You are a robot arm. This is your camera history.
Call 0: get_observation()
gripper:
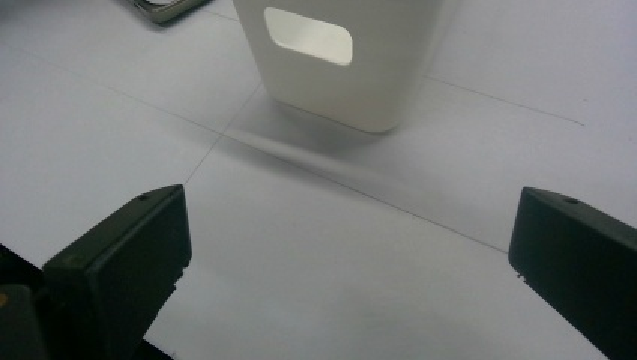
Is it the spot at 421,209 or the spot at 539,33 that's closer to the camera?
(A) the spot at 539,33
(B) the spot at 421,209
(B)
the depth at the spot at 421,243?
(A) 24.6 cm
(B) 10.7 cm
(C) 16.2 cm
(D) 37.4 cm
(C)
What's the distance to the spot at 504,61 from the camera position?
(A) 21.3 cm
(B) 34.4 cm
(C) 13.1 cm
(A)
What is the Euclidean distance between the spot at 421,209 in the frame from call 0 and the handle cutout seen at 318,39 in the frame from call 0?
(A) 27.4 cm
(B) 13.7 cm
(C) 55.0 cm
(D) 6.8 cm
(B)
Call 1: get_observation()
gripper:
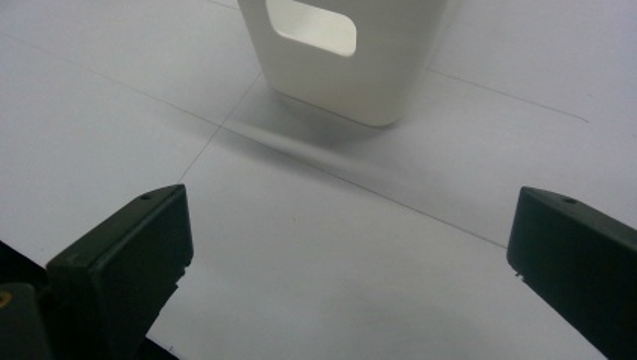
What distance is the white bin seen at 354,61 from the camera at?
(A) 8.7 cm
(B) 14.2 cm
(B)
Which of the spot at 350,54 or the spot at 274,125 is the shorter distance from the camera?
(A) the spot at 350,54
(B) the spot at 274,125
(A)
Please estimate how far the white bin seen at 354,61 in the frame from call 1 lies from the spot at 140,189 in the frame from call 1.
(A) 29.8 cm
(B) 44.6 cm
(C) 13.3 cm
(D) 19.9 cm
(C)
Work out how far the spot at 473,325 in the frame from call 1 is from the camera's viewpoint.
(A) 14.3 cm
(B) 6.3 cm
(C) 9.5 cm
(A)
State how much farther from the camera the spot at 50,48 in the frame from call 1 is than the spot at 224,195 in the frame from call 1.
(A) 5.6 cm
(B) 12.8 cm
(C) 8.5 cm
(A)
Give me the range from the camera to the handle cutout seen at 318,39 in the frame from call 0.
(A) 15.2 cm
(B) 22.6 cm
(B)
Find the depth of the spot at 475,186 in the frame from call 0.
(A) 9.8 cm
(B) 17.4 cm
(B)
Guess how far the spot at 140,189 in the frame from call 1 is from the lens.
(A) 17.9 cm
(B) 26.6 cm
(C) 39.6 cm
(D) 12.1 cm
(A)
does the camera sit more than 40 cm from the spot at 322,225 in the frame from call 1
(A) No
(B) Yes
(A)
